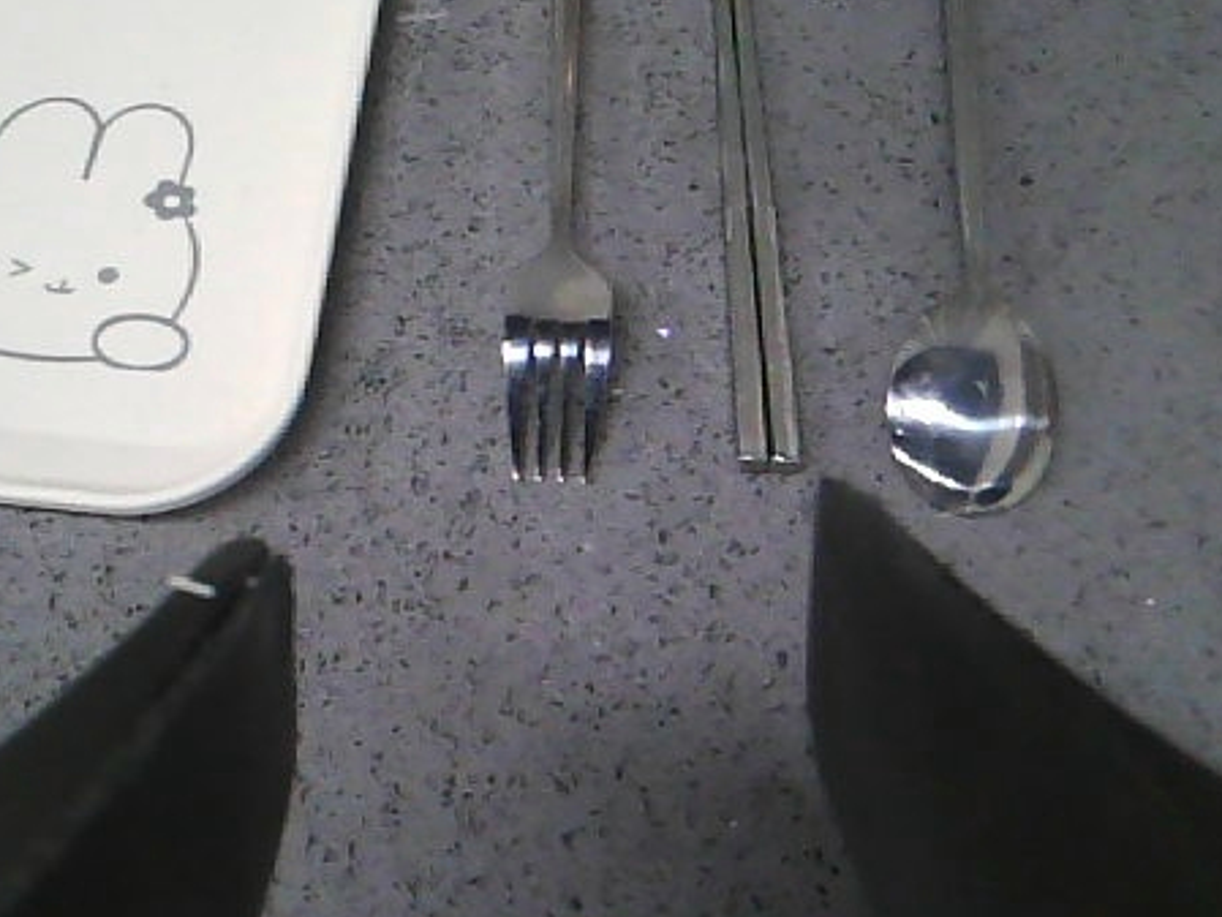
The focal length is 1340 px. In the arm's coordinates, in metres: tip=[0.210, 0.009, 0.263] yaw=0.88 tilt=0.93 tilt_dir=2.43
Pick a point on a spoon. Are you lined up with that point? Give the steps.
Spoon: pixel (972, 387)
Spot straight below the gripper: (549, 895)
Offset right in the picture ≈ 0.096 m
Offset up in the picture ≈ 0.102 m
Picture right, in the arm's axes = (cos(yaw), sin(yaw)) = (cos(0.88), sin(0.88)) = (0.637, 0.771)
Picture up, in the arm's axes = (-sin(yaw), cos(yaw)) = (-0.771, 0.637)
Move = offset right · picture right + offset up · picture up = 0.096 · (0.637, 0.771) + 0.102 · (-0.771, 0.637) = (-0.017, 0.139) m
Target = tip + move = (0.210, 0.009) + (-0.017, 0.139) = (0.193, 0.148) m
Length of the move = √((-0.017)² + 0.139²) = 0.140 m
Lined up (within 0.02 m)? 0.140 ≥ 0.02, so no
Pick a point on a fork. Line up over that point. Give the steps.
Fork: pixel (556, 346)
Spot straight below the gripper: (549, 895)
Offset right in the picture ≈ 0.003 m
Offset up in the picture ≈ 0.109 m
Picture right, in the arm's axes = (cos(yaw), sin(yaw)) = (cos(0.88), sin(0.88)) = (0.637, 0.771)
Picture up, in the arm's axes = (-sin(yaw), cos(yaw)) = (-0.771, 0.637)
Move = offset right · picture right + offset up · picture up = 0.003 · (0.637, 0.771) + 0.109 · (-0.771, 0.637) = (-0.082, 0.072) m
Target = tip + move = (0.210, 0.009) + (-0.082, 0.072) = (0.128, 0.081) m
Length of the move = √((-0.082)² + 0.072²) = 0.109 m
Lined up to begin with (within 0.02 m)? 0.109 ≥ 0.02, so no
